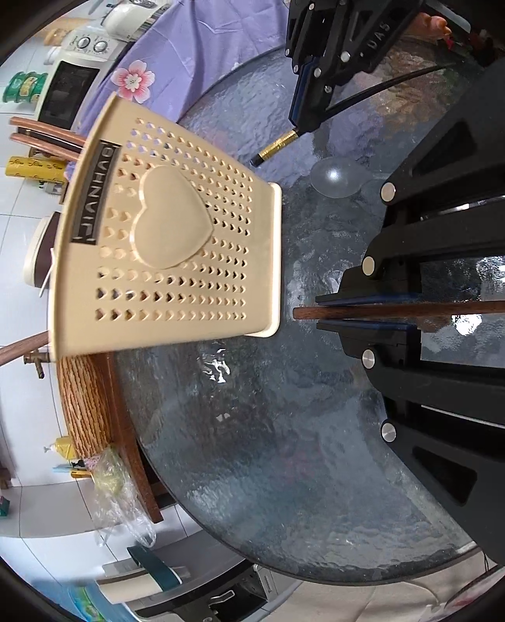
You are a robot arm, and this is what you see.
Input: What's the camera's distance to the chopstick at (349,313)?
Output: 0.119 metres
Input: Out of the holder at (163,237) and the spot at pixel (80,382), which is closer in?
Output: the holder at (163,237)
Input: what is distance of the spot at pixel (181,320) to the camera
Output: 0.118 metres
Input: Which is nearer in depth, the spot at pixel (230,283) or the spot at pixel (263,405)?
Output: the spot at pixel (230,283)
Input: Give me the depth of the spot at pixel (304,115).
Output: 0.120 metres
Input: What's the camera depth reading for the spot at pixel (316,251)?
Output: 0.169 metres
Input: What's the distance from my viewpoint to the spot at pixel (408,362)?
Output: 0.067 metres
